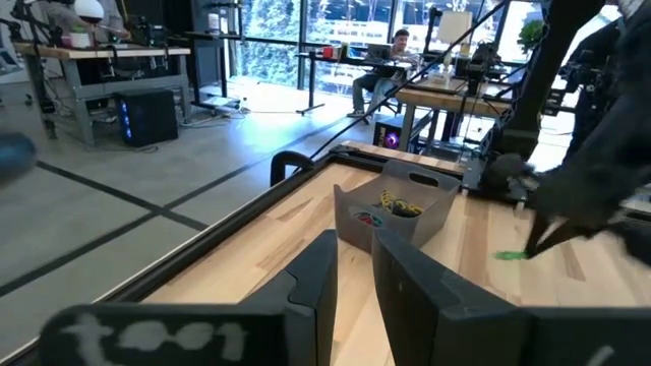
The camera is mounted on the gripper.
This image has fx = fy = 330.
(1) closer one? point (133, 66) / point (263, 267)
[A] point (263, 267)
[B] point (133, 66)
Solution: A
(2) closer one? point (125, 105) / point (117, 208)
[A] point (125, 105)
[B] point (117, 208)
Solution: B
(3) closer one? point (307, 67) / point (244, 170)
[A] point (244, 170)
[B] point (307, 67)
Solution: A
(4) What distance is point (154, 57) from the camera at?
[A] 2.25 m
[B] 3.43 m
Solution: B
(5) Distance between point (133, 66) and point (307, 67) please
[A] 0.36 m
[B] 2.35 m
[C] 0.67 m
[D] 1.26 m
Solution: B
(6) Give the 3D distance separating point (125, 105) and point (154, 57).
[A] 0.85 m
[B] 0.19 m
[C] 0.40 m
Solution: A
